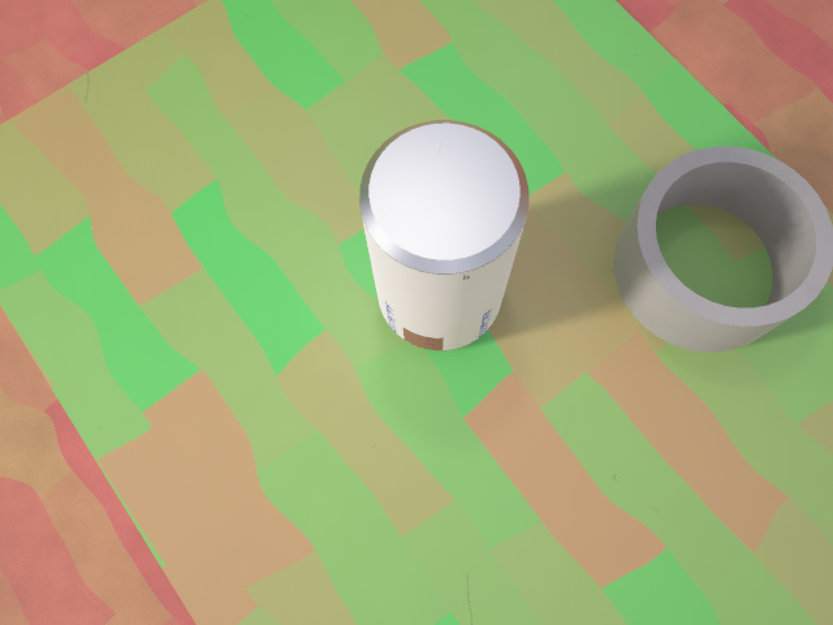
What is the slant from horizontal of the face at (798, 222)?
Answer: About 90°
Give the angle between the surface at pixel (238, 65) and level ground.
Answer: About 0°
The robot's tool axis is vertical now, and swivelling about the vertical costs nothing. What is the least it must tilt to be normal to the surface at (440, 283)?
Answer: About 90°
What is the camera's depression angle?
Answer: About 72°
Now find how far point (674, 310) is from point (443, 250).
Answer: About 14.0cm
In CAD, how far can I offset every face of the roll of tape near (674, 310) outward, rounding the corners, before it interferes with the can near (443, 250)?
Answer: About 6.2cm
